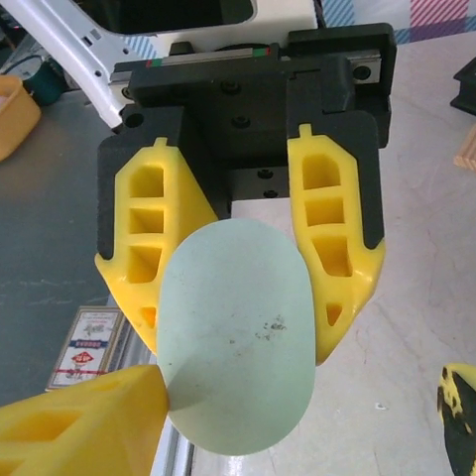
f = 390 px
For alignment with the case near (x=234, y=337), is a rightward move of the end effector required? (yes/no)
no
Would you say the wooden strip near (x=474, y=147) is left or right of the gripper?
right
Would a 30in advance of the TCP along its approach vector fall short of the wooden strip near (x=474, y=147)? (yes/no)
no
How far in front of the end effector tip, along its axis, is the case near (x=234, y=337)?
0.006m
